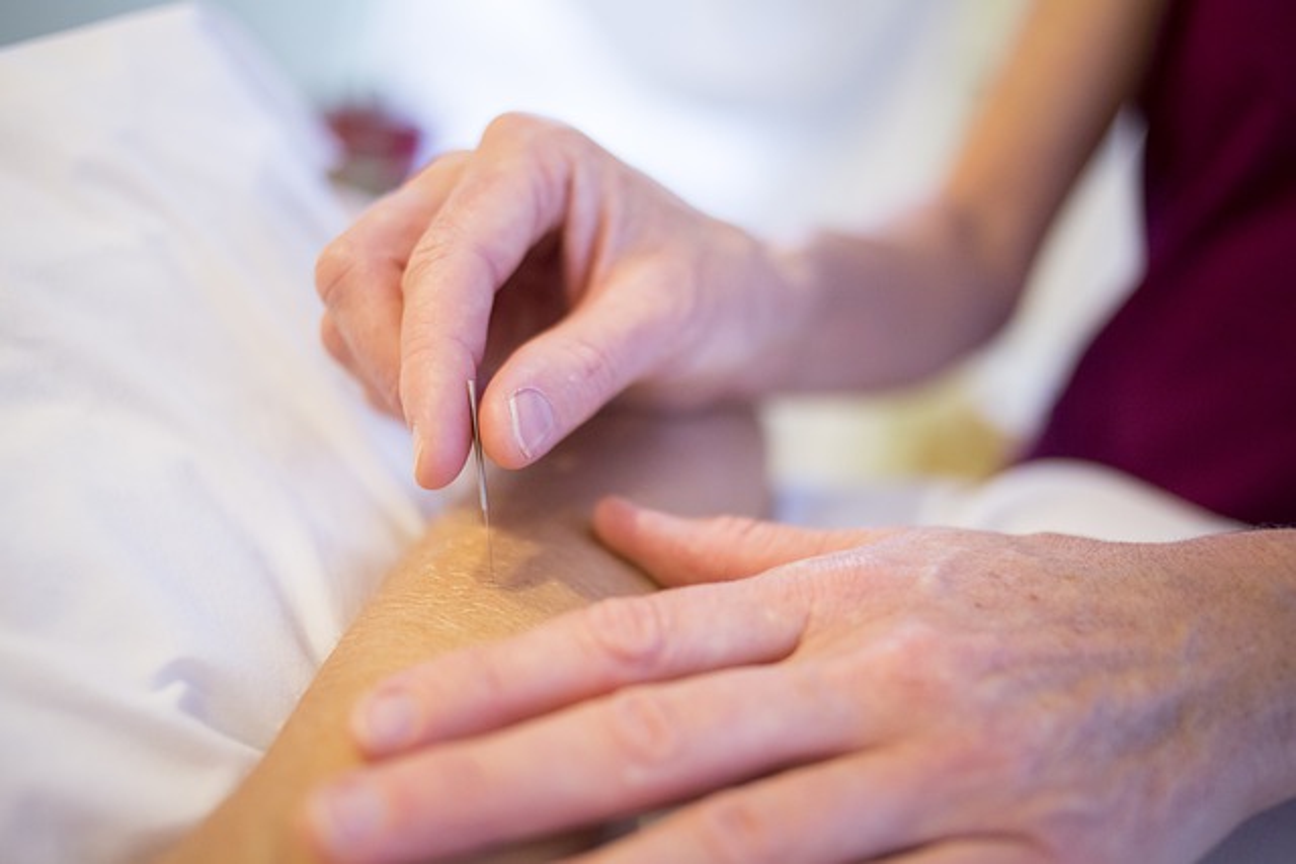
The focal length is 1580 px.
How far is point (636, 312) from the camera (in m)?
0.313
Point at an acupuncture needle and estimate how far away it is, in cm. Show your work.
Pixel: (480, 470)
Endpoints: (470, 379), (493, 577)
Size in pixels = √((493 - 470)² + (577 - 379)²) = 199 px
Physical size ≈ 3.6 cm
Distance = focal length × physical size / size in pixels = 1580 × 3.6 / 199 = 28.6 cm
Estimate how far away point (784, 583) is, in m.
0.260
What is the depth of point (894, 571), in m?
0.264
